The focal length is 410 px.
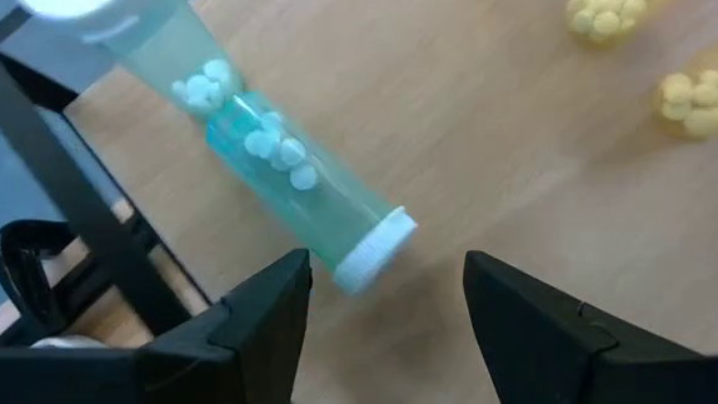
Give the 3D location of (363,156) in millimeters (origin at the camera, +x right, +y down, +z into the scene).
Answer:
(1, -14, 125)

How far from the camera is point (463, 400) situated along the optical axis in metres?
0.112

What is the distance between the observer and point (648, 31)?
0.124 meters

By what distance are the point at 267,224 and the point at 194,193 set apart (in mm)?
26

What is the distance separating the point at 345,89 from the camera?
12.9 centimetres

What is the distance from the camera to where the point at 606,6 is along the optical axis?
0.392 feet

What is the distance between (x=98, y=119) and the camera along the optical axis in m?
0.134

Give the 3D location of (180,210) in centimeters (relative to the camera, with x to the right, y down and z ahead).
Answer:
(-5.6, 0.3, 12.7)

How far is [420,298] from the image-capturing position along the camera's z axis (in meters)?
0.118

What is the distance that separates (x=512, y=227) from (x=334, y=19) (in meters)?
0.087

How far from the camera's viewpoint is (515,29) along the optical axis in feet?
0.419

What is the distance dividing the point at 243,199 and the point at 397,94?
0.058 m

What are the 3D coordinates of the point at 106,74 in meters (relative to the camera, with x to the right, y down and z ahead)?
(-0.087, -0.044, 0.138)

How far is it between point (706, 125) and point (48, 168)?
0.589 ft

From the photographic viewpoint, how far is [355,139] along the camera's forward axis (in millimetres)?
127

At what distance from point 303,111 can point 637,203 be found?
103mm

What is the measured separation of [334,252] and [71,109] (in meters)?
0.105

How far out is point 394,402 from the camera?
0.114 metres
